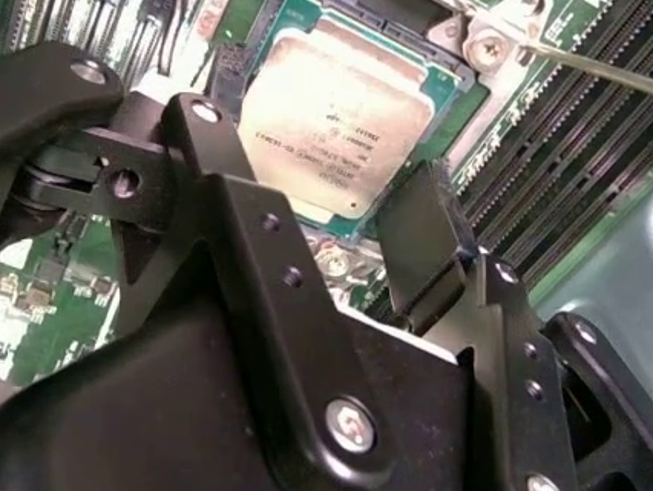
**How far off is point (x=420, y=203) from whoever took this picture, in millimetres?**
149 millimetres

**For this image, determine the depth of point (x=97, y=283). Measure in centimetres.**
18.1 centimetres

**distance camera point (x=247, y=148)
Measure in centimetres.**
14.6 centimetres

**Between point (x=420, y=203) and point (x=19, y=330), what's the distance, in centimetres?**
13.5 centimetres

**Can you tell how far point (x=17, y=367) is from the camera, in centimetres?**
20.4 centimetres

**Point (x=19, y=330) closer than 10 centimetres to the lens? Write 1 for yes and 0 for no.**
0

